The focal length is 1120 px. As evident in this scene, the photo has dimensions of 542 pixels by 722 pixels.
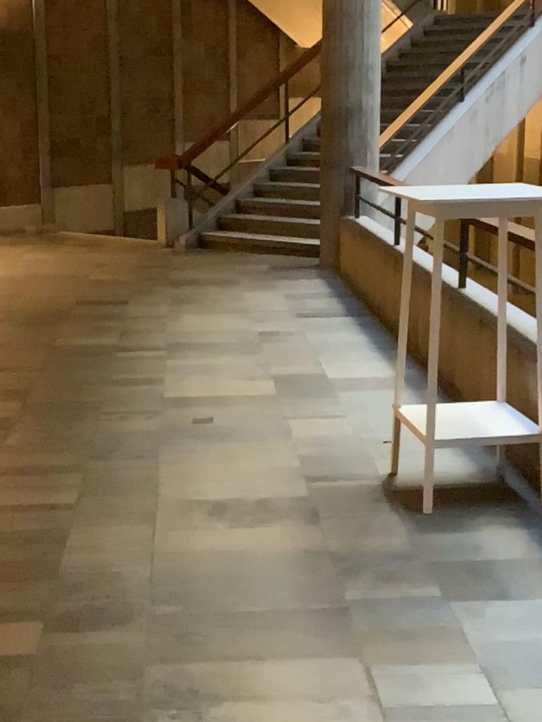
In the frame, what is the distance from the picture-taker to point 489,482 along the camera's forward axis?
4.44 meters

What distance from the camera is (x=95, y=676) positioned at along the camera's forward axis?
302 cm

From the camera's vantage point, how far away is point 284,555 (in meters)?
3.79

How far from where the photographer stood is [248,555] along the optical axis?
3789mm

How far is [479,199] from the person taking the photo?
13.1ft

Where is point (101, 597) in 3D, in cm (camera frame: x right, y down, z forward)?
(-52, 72, 348)

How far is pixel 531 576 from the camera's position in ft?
12.0

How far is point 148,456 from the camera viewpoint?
475 centimetres

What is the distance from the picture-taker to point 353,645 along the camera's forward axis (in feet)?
10.5

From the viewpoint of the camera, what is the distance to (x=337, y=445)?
4898 mm
